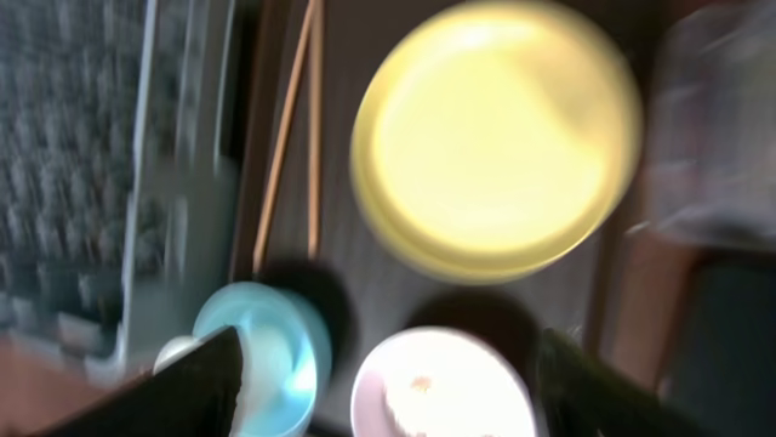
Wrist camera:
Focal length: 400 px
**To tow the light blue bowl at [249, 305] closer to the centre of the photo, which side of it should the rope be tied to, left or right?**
right

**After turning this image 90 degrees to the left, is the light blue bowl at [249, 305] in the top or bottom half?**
bottom

